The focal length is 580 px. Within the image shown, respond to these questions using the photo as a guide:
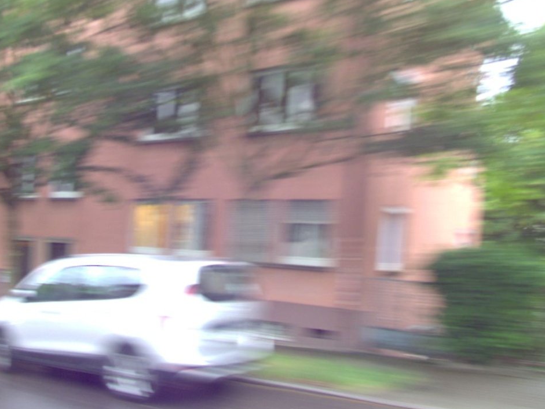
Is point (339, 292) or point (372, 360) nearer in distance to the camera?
point (372, 360)

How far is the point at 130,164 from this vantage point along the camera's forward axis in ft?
49.9

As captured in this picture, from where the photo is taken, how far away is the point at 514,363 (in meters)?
10.3

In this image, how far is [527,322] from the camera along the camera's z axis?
33.4 feet

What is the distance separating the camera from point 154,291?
6241mm

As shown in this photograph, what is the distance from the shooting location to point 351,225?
1207 centimetres

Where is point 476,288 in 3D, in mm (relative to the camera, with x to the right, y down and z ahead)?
(3517, 1447, 10583)

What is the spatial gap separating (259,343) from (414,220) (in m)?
8.29

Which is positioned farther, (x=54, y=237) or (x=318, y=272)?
(x=54, y=237)

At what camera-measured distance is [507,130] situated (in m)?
10.2

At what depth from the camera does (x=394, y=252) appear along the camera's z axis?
1374 centimetres

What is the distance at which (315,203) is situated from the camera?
12688mm

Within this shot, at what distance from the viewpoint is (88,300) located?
672cm

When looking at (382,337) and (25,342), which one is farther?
(382,337)

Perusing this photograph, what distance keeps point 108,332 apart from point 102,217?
964 cm

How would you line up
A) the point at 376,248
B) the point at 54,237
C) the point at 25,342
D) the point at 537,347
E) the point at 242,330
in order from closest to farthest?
the point at 242,330
the point at 25,342
the point at 537,347
the point at 376,248
the point at 54,237

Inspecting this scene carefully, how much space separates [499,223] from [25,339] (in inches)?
868

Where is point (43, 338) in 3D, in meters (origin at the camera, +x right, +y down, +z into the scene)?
(-2.97, 1.68, 7.09)

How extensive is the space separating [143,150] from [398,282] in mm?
7101

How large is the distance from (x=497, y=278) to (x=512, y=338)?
3.29 ft

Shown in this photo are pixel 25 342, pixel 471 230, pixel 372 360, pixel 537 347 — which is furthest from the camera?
pixel 471 230

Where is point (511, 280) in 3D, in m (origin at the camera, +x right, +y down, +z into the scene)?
(3.97, 1.27, 10.28)

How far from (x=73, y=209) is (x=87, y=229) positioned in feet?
2.62
